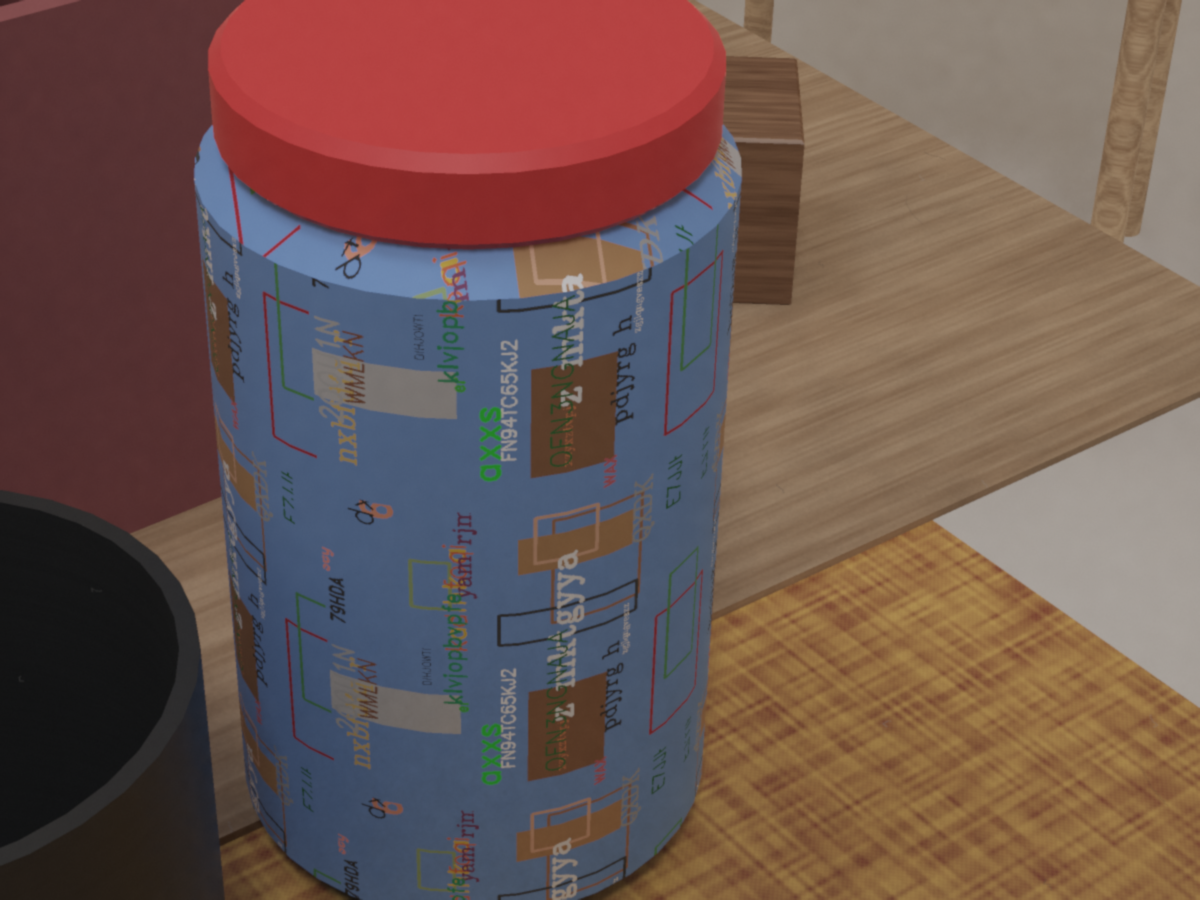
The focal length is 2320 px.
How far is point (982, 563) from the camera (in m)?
0.49
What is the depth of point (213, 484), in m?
0.49
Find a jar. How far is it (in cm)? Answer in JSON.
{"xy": [470, 428], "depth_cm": 33.4}
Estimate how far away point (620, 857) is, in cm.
39.7
